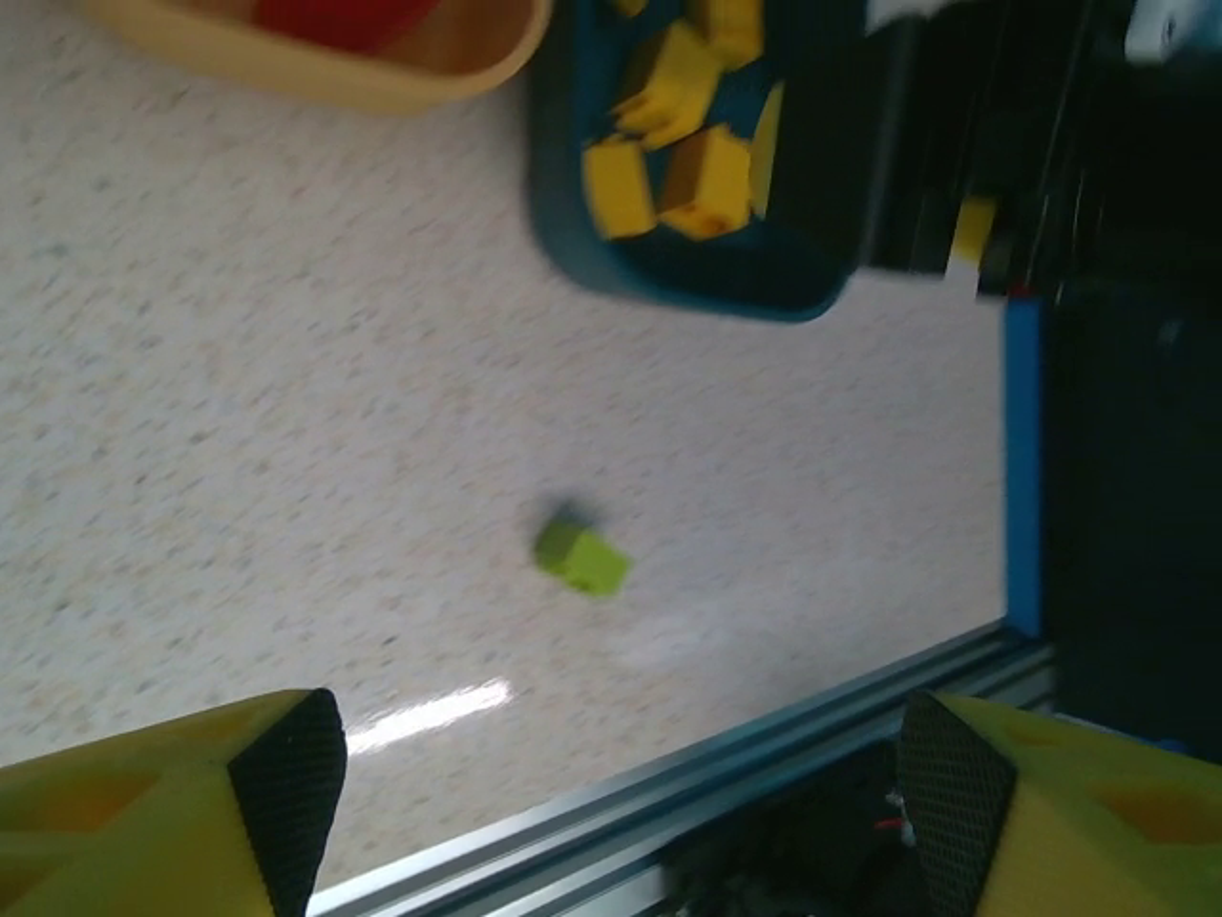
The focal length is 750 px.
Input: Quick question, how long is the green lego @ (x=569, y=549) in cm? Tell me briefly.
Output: It measures roughly 4.5 centimetres.
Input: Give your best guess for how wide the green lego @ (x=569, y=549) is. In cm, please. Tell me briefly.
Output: roughly 2.7 centimetres
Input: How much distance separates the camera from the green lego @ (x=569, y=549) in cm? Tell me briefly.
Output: I'd say 32.8 centimetres.
